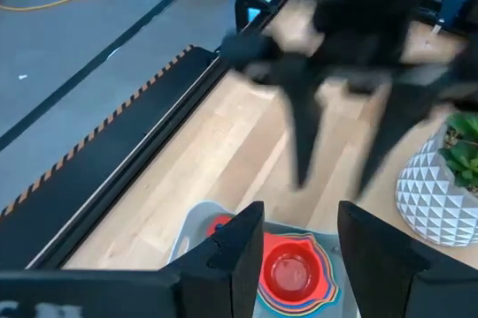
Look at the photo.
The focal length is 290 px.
Which is it in the photo: is the green plant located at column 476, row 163 to the left or to the right of the red bowl located at column 291, row 268?
(A) right
(B) left
(A) right

Does a forward translation of 30 cm leave the gripper's fingertips short of the point level with the green plant?
(A) No
(B) Yes
(A) No

relative to the green plant, is the red bowl located at column 291, row 268 down or up in the photo
(A) down
(B) up
(A) down

